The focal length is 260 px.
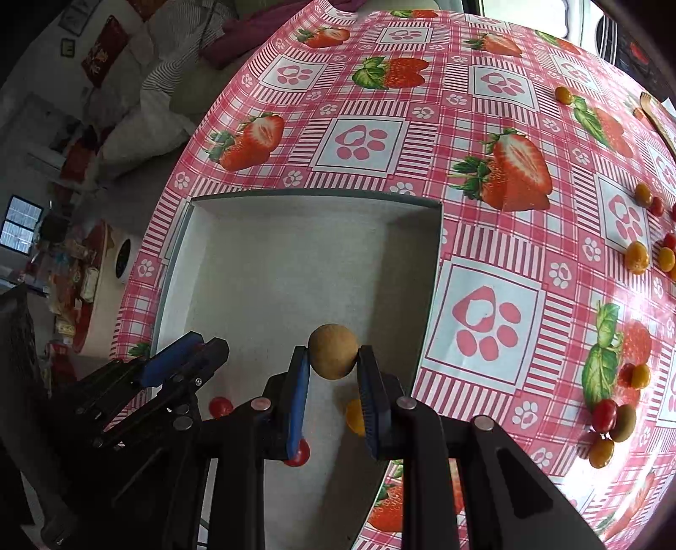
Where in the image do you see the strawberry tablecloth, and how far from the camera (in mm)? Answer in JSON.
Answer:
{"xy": [359, 140], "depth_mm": 199}

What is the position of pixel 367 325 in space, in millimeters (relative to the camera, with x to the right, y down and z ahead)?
(23, 23, 160)

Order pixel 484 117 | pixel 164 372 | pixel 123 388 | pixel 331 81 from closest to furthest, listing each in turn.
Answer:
1. pixel 123 388
2. pixel 164 372
3. pixel 484 117
4. pixel 331 81

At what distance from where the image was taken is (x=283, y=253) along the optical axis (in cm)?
19.2

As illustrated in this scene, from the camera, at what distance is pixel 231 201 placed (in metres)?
0.194

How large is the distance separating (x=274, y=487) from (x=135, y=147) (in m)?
1.750

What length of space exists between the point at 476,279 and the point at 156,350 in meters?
0.258

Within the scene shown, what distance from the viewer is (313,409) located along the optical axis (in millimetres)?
159

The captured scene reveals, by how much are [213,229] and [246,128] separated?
125 millimetres

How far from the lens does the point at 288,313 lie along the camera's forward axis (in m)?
0.180

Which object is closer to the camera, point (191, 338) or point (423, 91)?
point (191, 338)

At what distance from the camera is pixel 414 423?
0.222 ft

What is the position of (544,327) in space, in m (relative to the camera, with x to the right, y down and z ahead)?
(0.134, 0.024, 0.121)

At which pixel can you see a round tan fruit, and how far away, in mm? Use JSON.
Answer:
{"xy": [333, 356], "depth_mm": 110}

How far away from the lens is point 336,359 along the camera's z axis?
0.110 m

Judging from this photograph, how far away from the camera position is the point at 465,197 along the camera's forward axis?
0.516 ft

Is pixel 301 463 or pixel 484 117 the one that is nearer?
pixel 301 463

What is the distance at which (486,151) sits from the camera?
156mm
